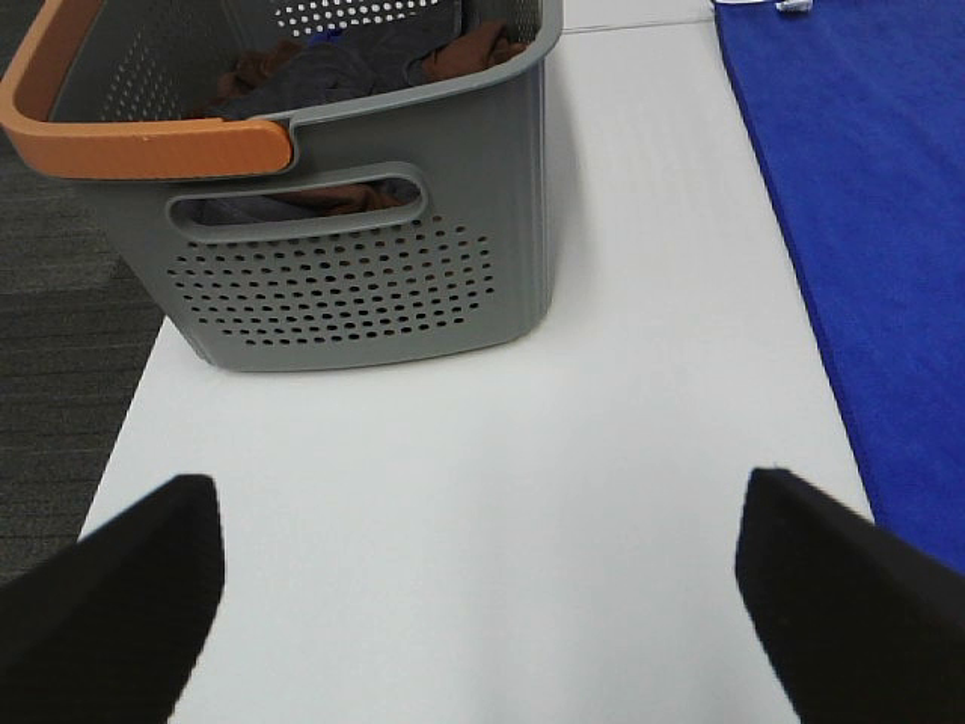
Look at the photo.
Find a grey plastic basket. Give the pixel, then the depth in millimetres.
(364, 257), 390 mm
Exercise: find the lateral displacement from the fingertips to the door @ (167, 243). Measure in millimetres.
Not found
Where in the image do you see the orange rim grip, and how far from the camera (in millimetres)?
(143, 144), 318 mm
